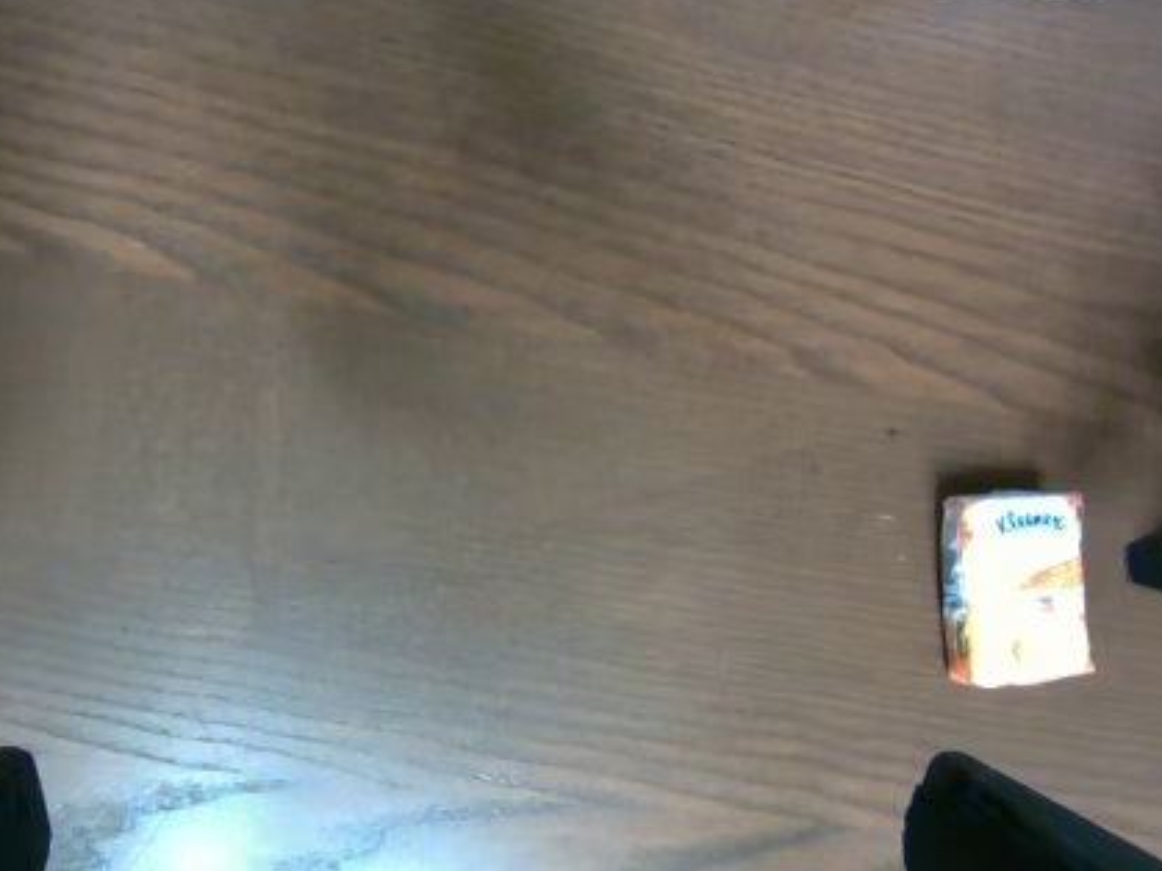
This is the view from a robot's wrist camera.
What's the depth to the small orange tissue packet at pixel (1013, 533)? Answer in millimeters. 348 mm
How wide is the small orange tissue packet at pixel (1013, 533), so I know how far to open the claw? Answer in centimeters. 5.3 cm
